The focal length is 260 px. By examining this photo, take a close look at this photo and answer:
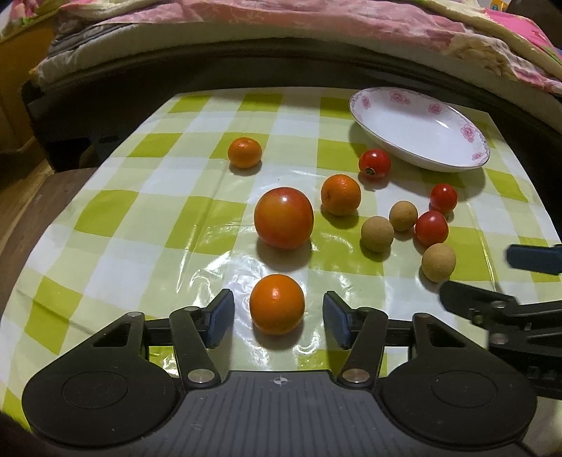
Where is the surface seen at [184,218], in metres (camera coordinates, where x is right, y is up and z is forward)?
(-0.083, 0.016, 0.215)

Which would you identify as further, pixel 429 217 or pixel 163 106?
pixel 163 106

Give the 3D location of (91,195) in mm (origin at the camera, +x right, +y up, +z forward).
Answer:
(-209, 46, 232)

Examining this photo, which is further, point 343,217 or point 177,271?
point 343,217

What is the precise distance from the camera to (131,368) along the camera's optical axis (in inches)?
2.25

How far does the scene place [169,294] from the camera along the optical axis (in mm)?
172

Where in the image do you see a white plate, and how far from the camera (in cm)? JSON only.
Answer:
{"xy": [417, 128], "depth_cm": 29.9}

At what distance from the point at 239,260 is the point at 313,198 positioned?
0.088 metres

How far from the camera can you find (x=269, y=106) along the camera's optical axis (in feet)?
1.115

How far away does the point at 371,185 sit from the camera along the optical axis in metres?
0.242

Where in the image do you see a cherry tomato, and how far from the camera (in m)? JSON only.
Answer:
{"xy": [374, 164], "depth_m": 0.230}

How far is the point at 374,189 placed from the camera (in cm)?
23.9

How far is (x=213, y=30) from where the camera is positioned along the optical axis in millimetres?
311

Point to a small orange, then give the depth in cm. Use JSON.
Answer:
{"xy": [277, 304], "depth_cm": 14.2}

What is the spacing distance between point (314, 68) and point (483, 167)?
0.282 meters

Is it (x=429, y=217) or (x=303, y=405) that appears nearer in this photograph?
(x=303, y=405)

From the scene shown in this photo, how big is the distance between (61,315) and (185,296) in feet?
0.374

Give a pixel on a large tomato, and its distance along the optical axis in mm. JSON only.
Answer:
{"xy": [283, 217], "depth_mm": 173}

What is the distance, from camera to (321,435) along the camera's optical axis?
0.042 meters

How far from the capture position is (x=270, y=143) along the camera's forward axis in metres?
0.284

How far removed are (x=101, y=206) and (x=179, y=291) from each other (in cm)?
14.0
